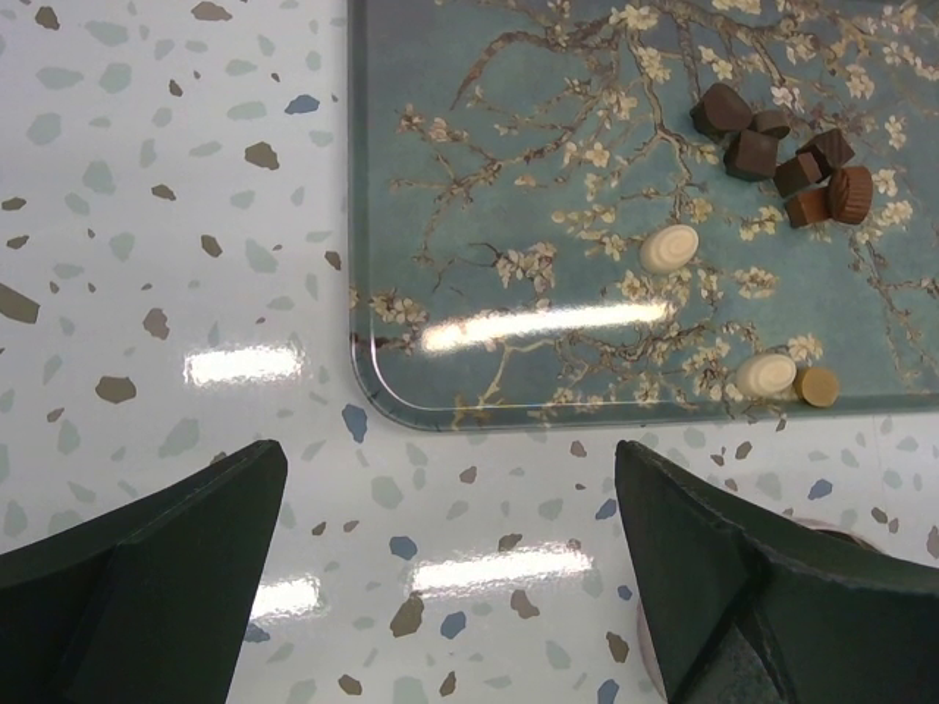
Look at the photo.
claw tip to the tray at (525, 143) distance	25.1 centimeters
